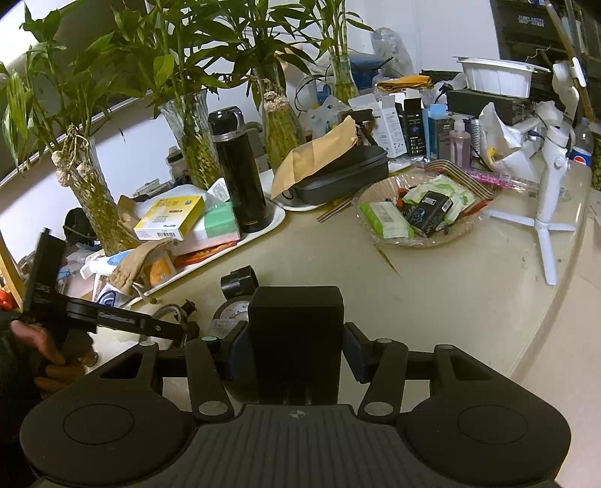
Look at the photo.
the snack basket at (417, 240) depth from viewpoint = 392 millimeters
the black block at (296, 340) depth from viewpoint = 117 millimeters
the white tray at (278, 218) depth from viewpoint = 547 millimeters
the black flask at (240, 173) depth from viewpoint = 476 millimeters
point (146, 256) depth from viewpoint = 407 millimeters
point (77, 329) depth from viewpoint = 197 millimeters
